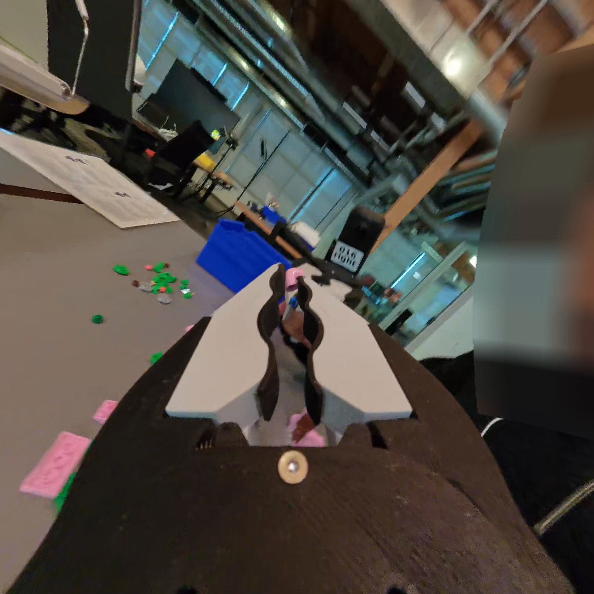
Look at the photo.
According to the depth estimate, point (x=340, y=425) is 7.1 centimeters from the camera.
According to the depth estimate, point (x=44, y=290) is 22.2 centimeters from the camera.
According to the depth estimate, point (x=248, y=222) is 189.0 centimeters from the camera.
